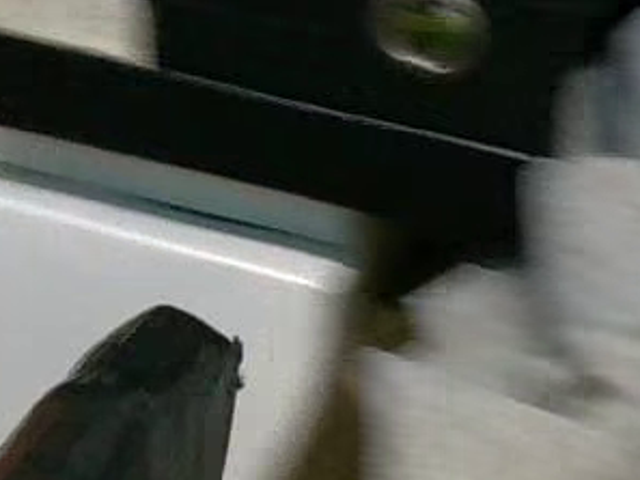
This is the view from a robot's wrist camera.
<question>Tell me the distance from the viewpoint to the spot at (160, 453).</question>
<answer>7.7 centimeters.</answer>
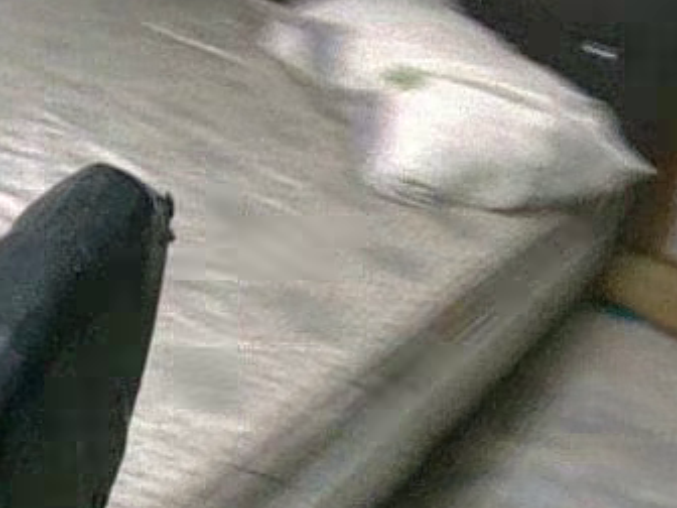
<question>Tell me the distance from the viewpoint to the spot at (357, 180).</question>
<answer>103.6 centimeters.</answer>
